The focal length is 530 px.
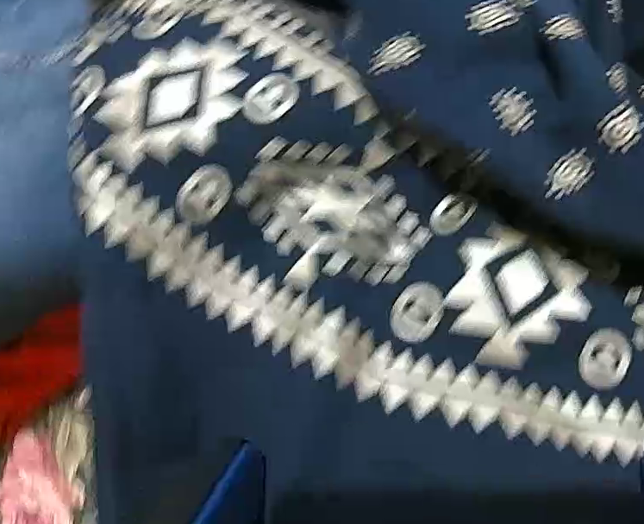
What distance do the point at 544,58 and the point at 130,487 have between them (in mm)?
157

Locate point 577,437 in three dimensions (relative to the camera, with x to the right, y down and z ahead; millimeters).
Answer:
(60, 42, 111)

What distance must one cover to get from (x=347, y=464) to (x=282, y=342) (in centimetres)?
3.5

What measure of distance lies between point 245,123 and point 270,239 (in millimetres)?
33

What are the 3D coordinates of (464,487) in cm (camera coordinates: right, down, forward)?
(3.1, 5.2, 11.1)

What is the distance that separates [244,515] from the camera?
3.84 inches

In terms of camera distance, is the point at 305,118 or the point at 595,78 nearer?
the point at 595,78

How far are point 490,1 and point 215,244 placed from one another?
9.9 cm

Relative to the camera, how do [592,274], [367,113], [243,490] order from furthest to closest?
[367,113], [592,274], [243,490]

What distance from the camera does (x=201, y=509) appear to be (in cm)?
8.5

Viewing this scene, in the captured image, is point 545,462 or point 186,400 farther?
point 186,400

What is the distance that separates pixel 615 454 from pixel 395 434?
0.054 m

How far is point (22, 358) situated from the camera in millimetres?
196

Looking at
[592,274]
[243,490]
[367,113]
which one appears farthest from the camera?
[367,113]

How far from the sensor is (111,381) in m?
0.130

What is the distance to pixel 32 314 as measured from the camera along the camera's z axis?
168mm

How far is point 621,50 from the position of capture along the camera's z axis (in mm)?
135

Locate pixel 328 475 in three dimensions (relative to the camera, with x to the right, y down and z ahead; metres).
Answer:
(0.000, 0.050, 0.120)

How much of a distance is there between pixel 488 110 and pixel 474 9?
0.030m

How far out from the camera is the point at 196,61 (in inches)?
5.76

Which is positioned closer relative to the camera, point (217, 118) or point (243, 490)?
point (243, 490)

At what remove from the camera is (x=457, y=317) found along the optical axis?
0.131m

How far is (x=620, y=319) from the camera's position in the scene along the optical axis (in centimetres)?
12.0
